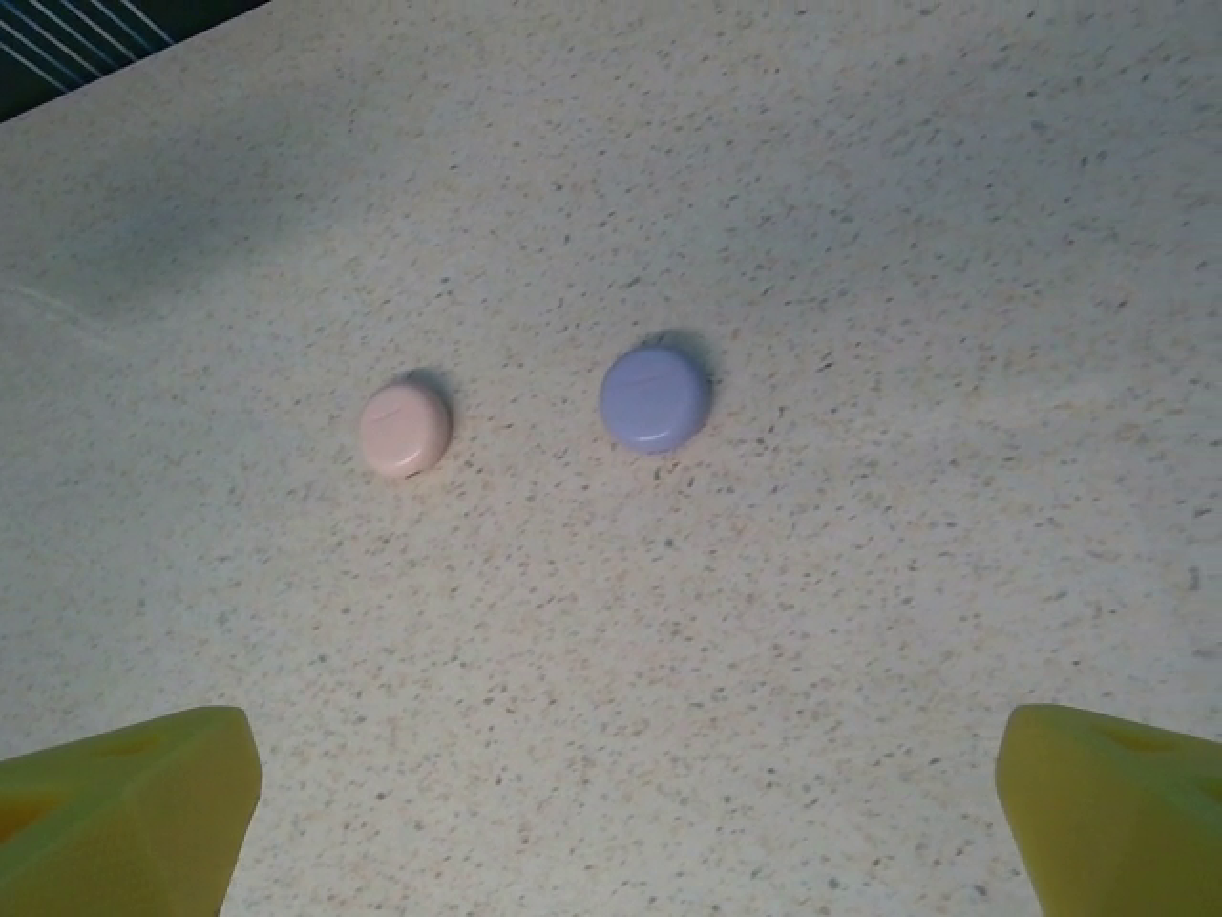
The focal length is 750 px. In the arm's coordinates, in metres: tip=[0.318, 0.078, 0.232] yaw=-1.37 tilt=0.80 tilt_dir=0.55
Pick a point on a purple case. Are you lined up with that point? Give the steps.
Purple case: at (655, 398)
Where the gripper would land if lowered vertically: (812, 697)
Error right in the picture ≈ -0.053 m
Error up in the picture ≈ 0.124 m
Picture right, in the arm's axes = (cos(yaw), sin(yaw)) = (cos(-1.37), sin(-1.37)) = (0.199, -0.980)
Picture up, in the arm's axes = (-sin(yaw), cos(yaw)) = (0.980, 0.199)
Move = error right · picture right + error up · picture up = -0.053 · (0.199, -0.980) + 0.124 · (0.980, 0.199) = (0.111, 0.077) m
Target = tip + move = (0.318, 0.078) + (0.111, 0.077) = (0.429, 0.155) m
Distance to move = √(0.111² + 0.077²) = 0.135 m
Lined up (within 0.02 m)? 0.135 ≥ 0.02, so no
